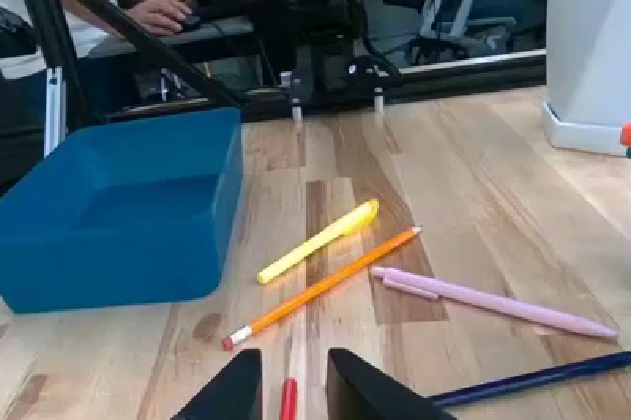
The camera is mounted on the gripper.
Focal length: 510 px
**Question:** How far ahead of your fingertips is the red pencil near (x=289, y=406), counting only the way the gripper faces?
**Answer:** Approx. 0.139 m.

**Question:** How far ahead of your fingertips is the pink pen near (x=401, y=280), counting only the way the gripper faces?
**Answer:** Approx. 0.231 m.

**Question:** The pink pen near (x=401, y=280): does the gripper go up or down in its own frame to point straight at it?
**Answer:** You'd move down.

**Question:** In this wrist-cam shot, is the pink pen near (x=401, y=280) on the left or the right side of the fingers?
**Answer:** Right, judging by the image.

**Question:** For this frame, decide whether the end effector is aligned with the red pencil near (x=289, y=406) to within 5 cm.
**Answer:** No

